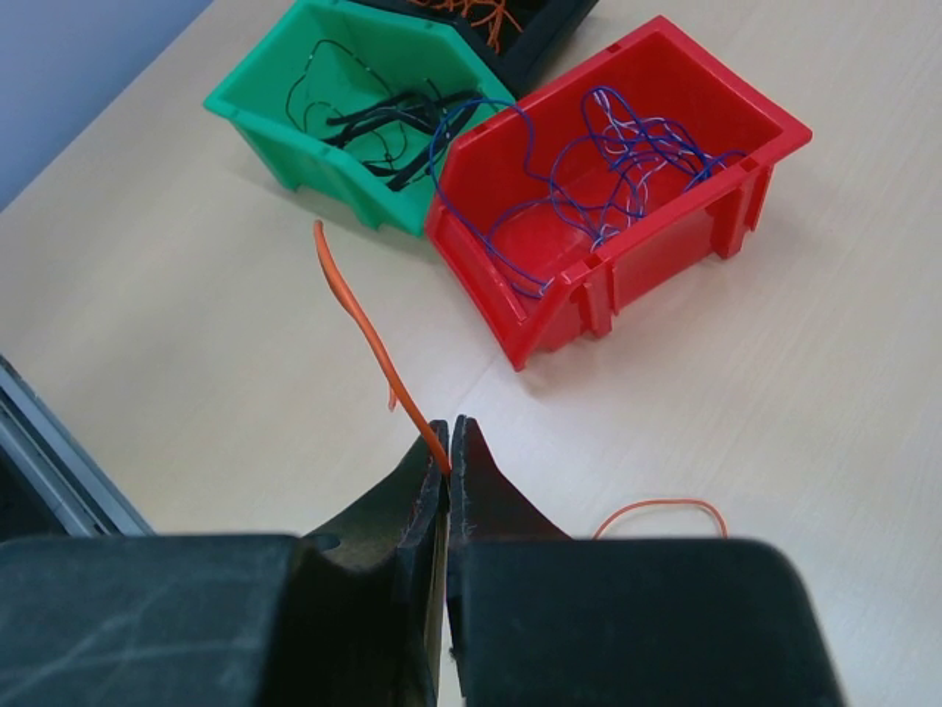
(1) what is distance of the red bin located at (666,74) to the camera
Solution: 33.0 cm
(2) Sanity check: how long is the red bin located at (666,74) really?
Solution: 18.4 cm
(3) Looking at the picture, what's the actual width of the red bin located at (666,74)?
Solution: 12.7 cm
